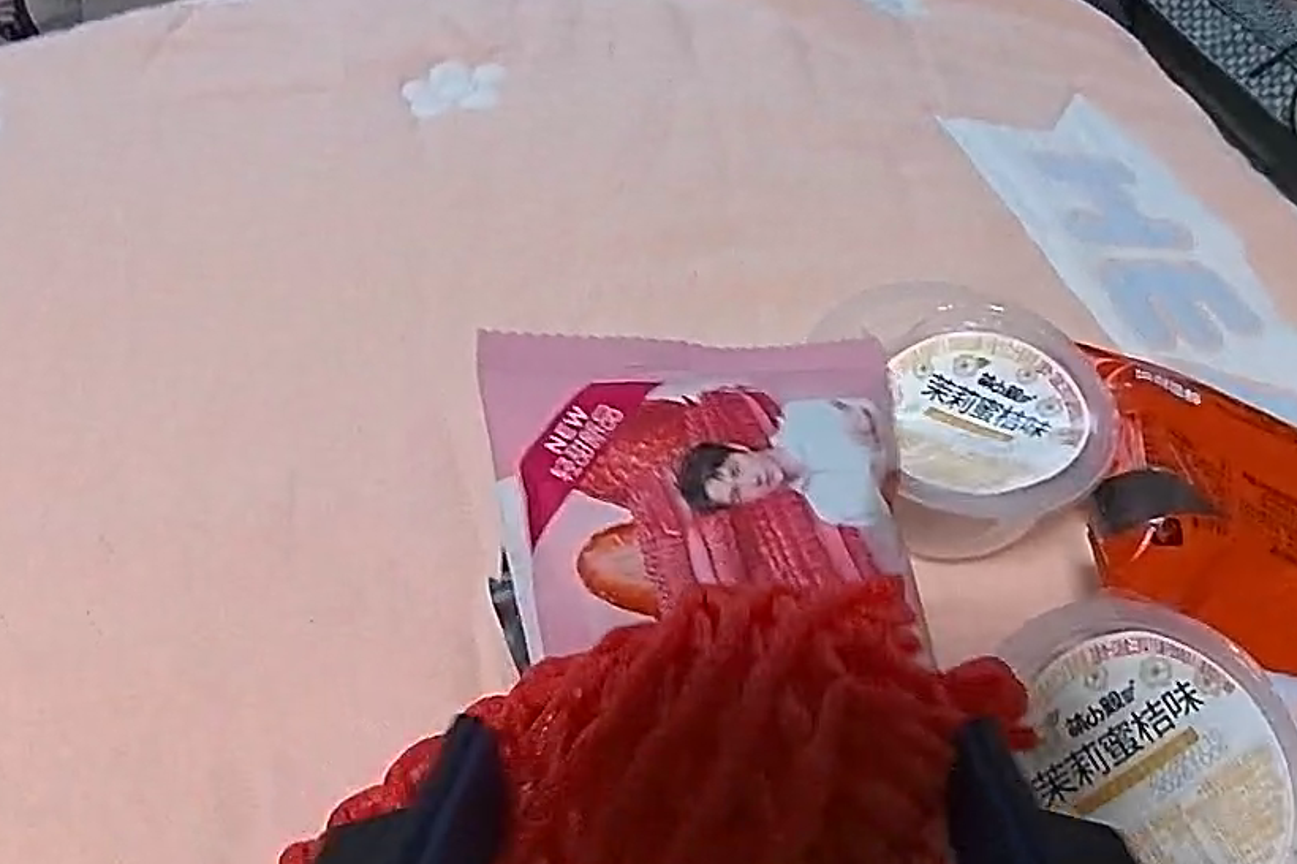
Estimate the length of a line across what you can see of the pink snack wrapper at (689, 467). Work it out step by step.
Actual size: about 6.8 cm
Endpoints: (498, 498), (893, 435)
Apparent size = sqrt((893 - 498)^2 + (498 - 435)^2) = 400 px
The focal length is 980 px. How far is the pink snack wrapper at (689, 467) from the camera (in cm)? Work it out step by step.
Distance from the camera = focal length * actual size / apparent size = 980 * 6.8 / 400 = 16.7 cm
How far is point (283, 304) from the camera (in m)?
0.250
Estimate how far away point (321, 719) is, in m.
0.175
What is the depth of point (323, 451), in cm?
21.7
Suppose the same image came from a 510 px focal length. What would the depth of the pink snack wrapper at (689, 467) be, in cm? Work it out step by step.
Distance from the camera = focal length * actual size / apparent size = 510 * 6.8 / 400 = 8.7 cm
